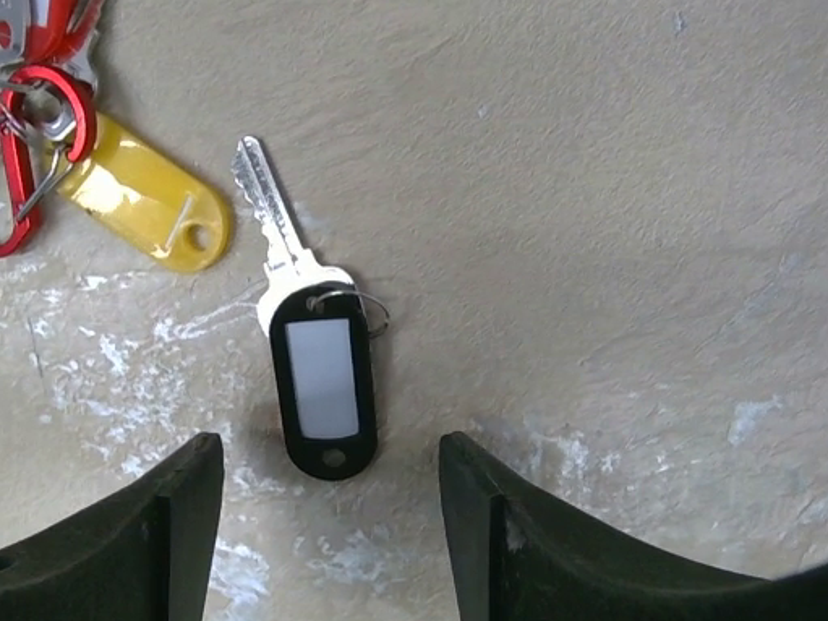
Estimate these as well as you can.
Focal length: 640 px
TCP approach offset of the red clip at (23,190):
0.044 meters
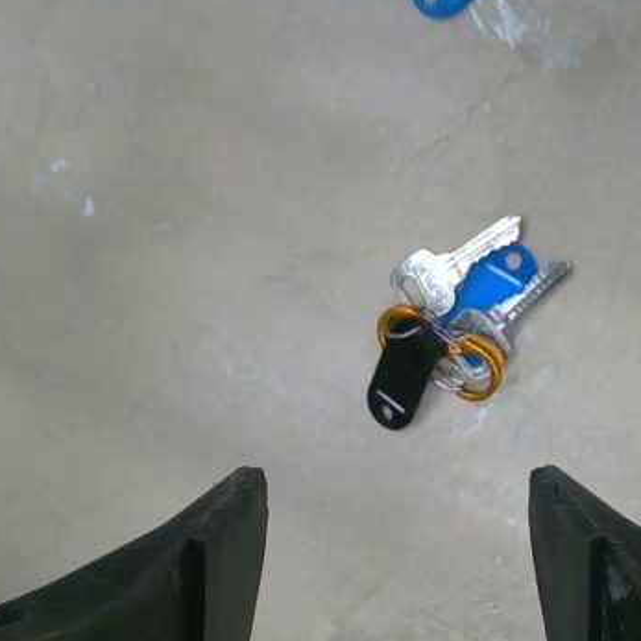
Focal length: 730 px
TCP approach offset of the black tag:
0.101 meters
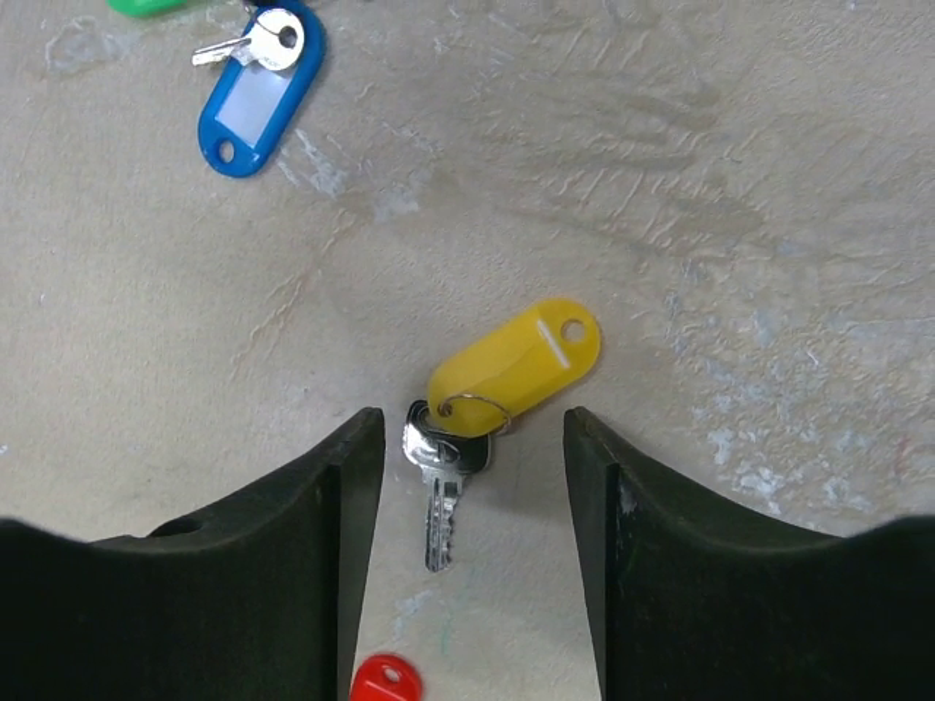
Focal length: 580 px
TCP approach offset of the yellow-tagged key:
0.012 meters
